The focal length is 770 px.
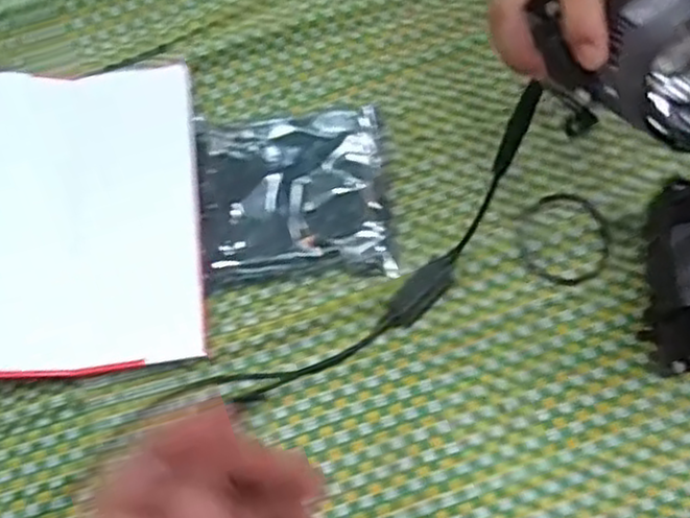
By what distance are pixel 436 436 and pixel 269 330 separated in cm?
15.2

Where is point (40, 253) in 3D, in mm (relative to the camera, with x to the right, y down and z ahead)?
(-230, -4, 568)

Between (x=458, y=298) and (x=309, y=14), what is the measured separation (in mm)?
316

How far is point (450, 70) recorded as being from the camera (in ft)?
2.420

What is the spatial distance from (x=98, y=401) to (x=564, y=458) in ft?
1.170

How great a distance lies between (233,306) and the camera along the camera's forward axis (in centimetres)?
62.8

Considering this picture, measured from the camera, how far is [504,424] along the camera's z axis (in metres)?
0.592

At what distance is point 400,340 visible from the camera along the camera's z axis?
0.616m

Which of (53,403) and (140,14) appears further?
(140,14)

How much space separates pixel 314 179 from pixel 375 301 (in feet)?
0.408

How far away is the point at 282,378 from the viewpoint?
604mm

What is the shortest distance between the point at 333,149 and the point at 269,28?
14.6 centimetres

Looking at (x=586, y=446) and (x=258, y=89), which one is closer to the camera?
(x=586, y=446)

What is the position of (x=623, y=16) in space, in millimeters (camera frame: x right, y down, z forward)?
(149, -130, 419)

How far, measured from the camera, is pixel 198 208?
61.7cm

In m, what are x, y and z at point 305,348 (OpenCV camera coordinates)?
(-0.032, 0.072, 0.614)

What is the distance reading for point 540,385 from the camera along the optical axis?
1.988ft

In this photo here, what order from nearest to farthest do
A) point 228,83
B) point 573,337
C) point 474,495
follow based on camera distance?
point 474,495, point 573,337, point 228,83

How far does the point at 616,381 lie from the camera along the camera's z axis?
60.8 cm

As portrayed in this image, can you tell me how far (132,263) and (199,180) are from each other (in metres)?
0.105

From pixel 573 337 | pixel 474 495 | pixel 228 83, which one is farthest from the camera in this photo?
pixel 228 83

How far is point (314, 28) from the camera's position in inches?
29.08

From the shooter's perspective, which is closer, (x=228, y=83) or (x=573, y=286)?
(x=573, y=286)
